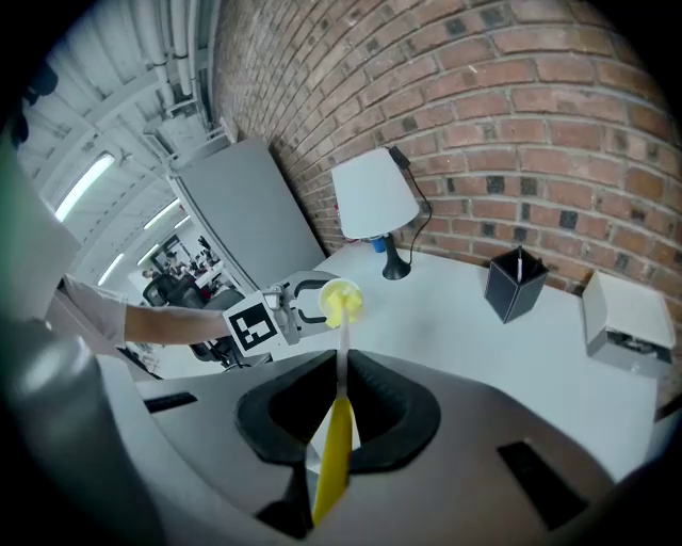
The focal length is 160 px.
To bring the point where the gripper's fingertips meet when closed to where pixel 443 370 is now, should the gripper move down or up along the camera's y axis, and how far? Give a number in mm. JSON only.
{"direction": "down", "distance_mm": 141}

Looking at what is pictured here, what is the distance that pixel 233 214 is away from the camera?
0.737m

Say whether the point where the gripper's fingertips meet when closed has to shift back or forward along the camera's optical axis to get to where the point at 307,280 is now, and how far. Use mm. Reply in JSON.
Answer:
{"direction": "forward", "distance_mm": 167}

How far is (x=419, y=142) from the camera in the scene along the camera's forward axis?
324 millimetres

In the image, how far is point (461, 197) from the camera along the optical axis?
1.113ft

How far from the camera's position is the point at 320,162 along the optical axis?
2.099 ft

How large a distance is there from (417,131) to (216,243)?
952 mm

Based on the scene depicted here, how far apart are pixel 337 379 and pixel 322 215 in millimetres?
945

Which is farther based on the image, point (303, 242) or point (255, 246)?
point (303, 242)

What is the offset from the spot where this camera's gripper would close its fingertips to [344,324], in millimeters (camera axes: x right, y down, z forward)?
(9, -3, 36)

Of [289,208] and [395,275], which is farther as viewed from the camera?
[289,208]

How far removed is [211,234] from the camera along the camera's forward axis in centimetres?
68.4

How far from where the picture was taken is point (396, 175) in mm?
318

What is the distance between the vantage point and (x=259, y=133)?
0.815 meters

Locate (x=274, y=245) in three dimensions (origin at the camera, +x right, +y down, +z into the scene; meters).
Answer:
(-0.406, -0.142, 0.909)

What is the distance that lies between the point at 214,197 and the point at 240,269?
0.405m

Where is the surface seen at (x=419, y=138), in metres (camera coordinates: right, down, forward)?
(0.191, -0.330, 0.316)

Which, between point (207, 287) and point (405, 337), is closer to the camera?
point (405, 337)

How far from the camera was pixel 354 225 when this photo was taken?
0.373 m

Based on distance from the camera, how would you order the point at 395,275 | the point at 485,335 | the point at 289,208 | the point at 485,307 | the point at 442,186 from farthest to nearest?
the point at 289,208 > the point at 395,275 > the point at 442,186 > the point at 485,307 > the point at 485,335

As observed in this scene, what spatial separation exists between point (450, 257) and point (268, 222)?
0.898m

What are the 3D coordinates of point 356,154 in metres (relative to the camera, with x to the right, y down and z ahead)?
(0.046, -0.397, 0.485)

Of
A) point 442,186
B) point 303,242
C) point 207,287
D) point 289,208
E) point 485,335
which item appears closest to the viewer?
point 485,335

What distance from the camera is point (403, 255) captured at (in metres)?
0.583

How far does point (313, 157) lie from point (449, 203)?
0.599 meters

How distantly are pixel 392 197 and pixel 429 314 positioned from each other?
0.286 meters

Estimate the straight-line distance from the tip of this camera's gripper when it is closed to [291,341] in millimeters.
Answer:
165
